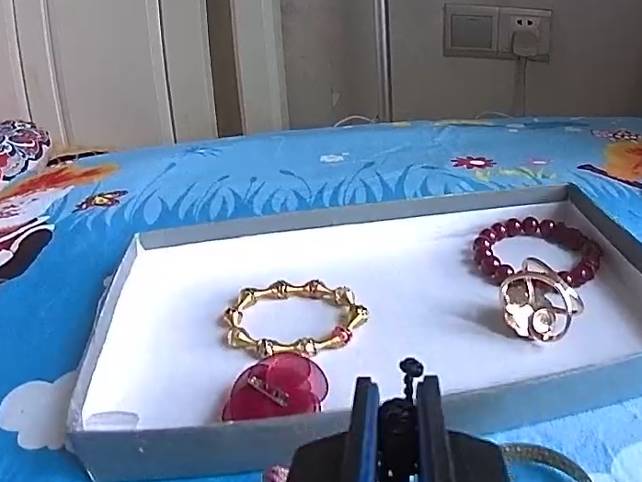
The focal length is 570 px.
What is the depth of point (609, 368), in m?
0.222
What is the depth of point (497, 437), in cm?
22.7
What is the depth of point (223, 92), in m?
0.890
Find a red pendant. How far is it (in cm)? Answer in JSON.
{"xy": [285, 384], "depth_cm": 22.5}
